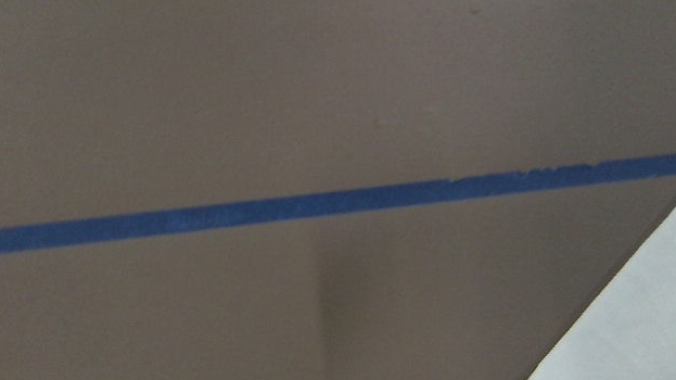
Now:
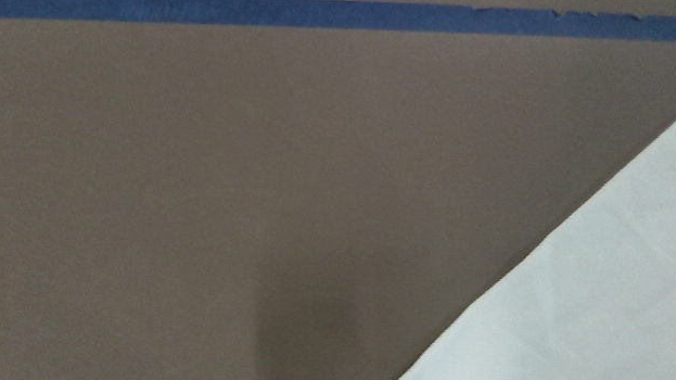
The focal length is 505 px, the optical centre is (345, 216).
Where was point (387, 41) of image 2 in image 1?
[382, 218]
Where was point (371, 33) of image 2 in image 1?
[368, 213]
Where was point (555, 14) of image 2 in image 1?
[519, 175]
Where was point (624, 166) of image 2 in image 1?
[596, 294]
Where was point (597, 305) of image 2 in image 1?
out of view
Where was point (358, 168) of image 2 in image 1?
[369, 327]
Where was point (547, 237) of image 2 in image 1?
[535, 365]
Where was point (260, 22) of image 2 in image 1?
[278, 218]
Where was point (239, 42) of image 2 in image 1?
[262, 237]
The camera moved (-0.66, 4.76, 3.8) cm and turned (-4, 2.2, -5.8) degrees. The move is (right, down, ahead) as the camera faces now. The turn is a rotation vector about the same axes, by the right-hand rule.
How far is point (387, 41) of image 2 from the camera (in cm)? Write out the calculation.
Match in image 1: (382, 218)
Lens distortion: small
Without the rotation = (382, 218) rotated by (4, -2.2, 5.8) degrees = (364, 186)
Disparity in y = 186 − 41 = 145 px
Pixels from centre = 186 − 216 = -30 px
Depth = (focal length × move down − pixels from centre × move ahead) / disparity = (505 × 4.76 − (-30) × 3.8) / 145 = (2403.8 − (-114)) / 145 = 2517.8 / 145 = 17.4 cm
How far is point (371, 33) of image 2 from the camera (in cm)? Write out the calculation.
Match in image 1: (368, 213)
Lens distortion: small
Without the rotation = (368, 213) rotated by (4, -2.2, 5.8) degrees = (351, 179)
Disparity in y = 179 − 33 = 146 px
Pixels from centre = 179 − 216 = -37 px
Depth = (focal length × move down − pixels from centre × move ahead) / disparity = (505 × 4.76 − (-37) × 3.8) / 146 = (2403.8 − (-140.6)) / 146 = 2544.4 / 146 = 17.4 cm
